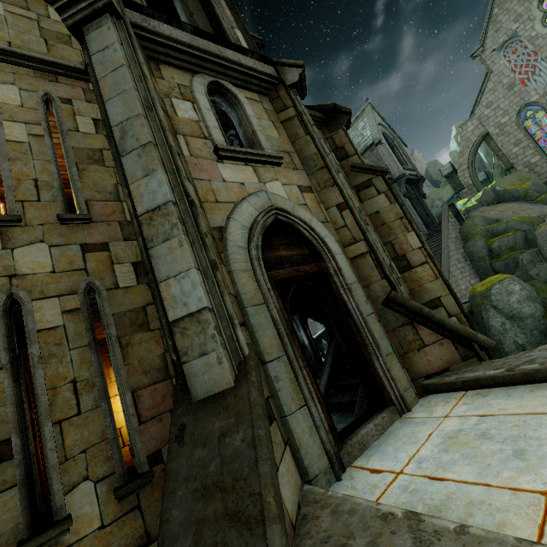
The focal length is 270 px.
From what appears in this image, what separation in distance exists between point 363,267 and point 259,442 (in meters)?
3.97

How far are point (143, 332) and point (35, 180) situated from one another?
3.30 metres

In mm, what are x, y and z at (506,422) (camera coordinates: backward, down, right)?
(-3082, 1681, 2625)

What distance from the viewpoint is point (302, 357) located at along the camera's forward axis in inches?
153

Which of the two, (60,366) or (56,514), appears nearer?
(56,514)

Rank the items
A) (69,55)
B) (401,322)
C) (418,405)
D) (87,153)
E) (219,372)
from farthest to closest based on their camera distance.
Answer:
(69,55) > (87,153) > (401,322) > (418,405) > (219,372)

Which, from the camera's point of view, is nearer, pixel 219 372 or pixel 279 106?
pixel 219 372

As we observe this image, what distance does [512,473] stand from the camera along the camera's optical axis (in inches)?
92.4

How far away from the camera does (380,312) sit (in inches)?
204

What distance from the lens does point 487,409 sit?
351 centimetres

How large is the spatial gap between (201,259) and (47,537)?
3.60 m

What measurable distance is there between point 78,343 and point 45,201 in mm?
2591

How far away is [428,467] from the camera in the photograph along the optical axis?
287 centimetres

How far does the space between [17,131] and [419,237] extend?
29.2 feet

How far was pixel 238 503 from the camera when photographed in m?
2.00

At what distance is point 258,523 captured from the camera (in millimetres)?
1870

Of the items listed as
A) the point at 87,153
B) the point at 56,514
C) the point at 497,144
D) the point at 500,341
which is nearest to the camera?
the point at 56,514

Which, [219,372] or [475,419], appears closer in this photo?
[219,372]

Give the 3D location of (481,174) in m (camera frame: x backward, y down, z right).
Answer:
(-37.06, -13.38, 28.20)

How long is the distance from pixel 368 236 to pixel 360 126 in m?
28.6

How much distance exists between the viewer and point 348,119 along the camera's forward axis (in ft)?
26.9

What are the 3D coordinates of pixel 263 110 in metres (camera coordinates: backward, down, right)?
(-6.25, -3.72, -0.22)

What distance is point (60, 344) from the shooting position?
158 inches
